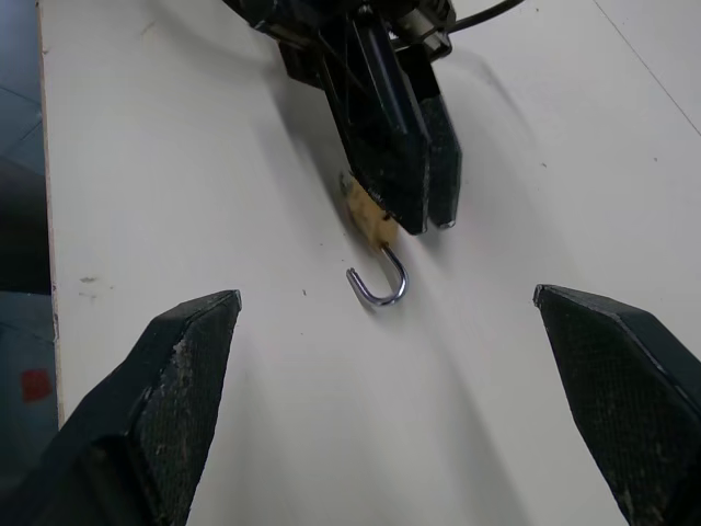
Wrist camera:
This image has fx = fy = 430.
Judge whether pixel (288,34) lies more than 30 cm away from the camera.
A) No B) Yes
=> A)
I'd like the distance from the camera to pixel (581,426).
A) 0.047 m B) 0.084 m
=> B)
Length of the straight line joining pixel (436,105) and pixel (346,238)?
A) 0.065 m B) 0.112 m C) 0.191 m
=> A)
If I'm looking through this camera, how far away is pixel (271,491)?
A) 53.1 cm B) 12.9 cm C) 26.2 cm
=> B)
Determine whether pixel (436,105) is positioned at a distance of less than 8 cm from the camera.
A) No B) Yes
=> A)
